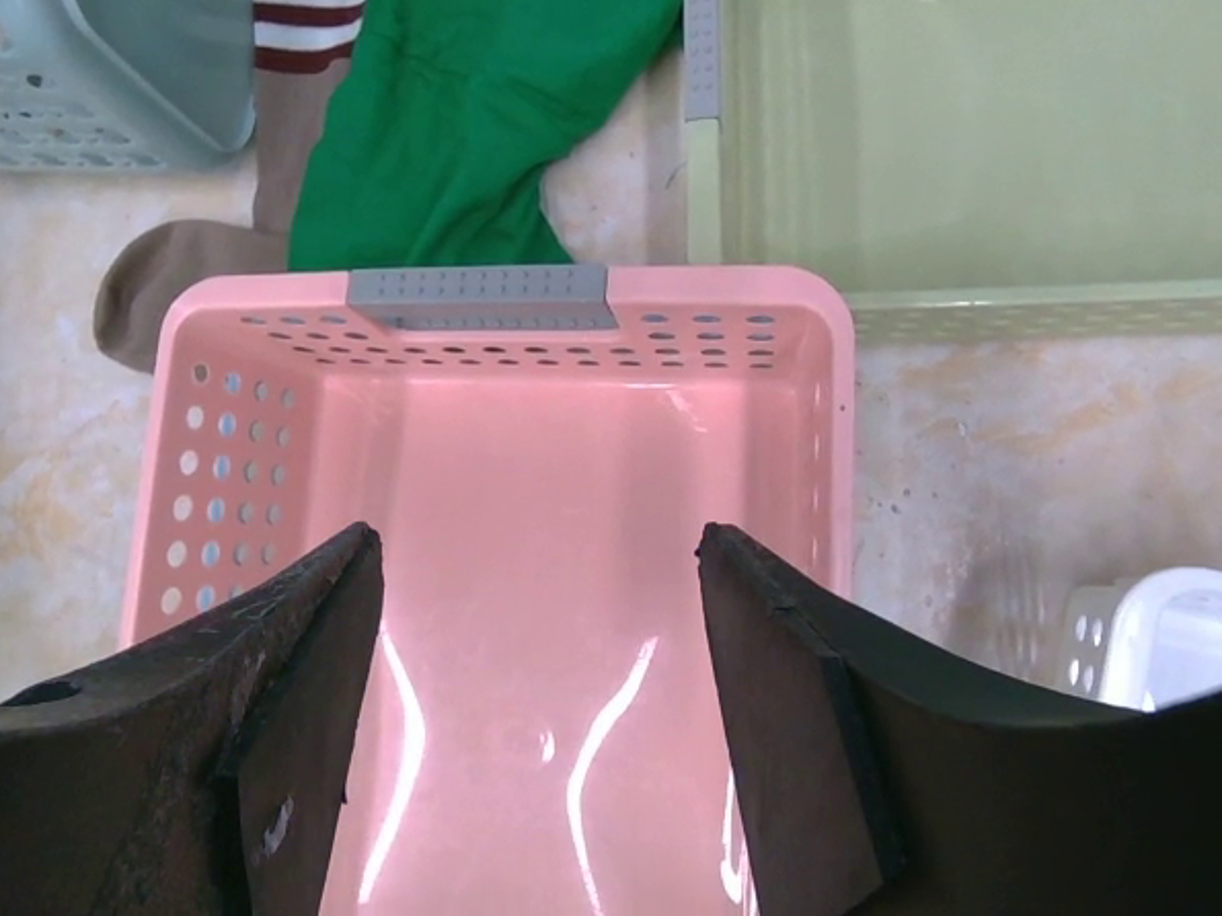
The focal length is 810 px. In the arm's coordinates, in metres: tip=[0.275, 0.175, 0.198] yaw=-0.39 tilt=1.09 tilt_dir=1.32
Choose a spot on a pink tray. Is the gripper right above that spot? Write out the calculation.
Pink tray: at (539, 473)
Going straight down, the gripper lands at: (656, 565)
Offset right in the picture ≈ -0.044 m
Offset up in the picture ≈ 0.035 m
Picture right, in the arm's axes = (cos(yaw), sin(yaw)) = (cos(-0.39), sin(-0.39)) = (0.925, -0.380)
Picture up, in the arm's axes = (-sin(yaw), cos(yaw)) = (0.380, 0.925)
Move = offset right × picture right + offset up × picture up = -0.044 × (0.925, -0.380) + 0.035 × (0.380, 0.925) = (-0.027, 0.049) m
New position = tip + move = (0.275, 0.175) + (-0.027, 0.049) = (0.248, 0.224) m
Distance to move = √((-0.027)² + 0.049²) = 0.056 m
Lined up (within 0.02 m)? 0.056 ≥ 0.02, so no
